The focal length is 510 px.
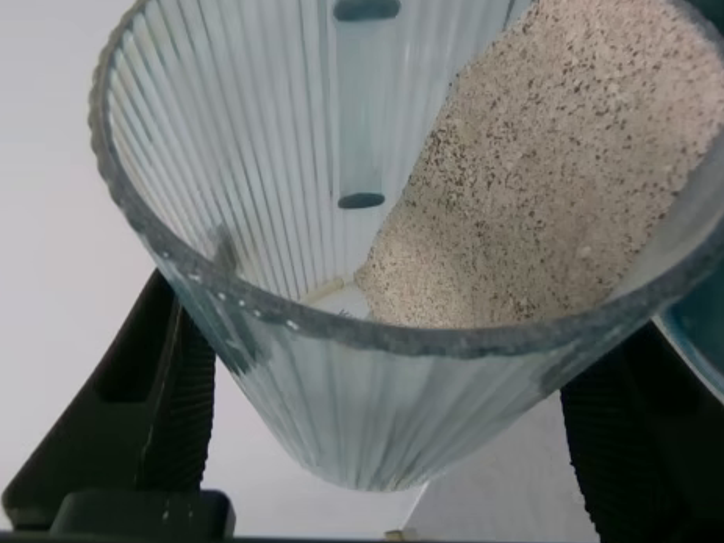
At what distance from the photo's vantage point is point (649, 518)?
0.253ft

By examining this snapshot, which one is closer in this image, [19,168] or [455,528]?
[19,168]

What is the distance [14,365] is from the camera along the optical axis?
467mm

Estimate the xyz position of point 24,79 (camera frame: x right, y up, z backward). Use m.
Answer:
(-0.224, 0.128, -0.320)

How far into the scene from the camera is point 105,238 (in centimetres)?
41.0

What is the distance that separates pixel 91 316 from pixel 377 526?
31.77 inches

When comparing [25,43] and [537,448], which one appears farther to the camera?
[537,448]

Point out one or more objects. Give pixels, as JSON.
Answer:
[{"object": "cup", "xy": [422, 257]}]

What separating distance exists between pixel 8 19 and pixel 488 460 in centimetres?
62.5

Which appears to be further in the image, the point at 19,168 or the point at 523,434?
the point at 523,434

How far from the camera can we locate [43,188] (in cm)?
37.2

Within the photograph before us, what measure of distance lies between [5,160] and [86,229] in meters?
0.076

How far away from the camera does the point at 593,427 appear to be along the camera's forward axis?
0.094 meters

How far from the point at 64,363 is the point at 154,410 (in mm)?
485

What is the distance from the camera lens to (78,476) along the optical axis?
0.214 feet

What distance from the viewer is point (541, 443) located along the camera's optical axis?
47.2cm

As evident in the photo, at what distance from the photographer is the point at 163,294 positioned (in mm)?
93

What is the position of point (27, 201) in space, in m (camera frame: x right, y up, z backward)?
(-0.259, 0.055, -0.376)
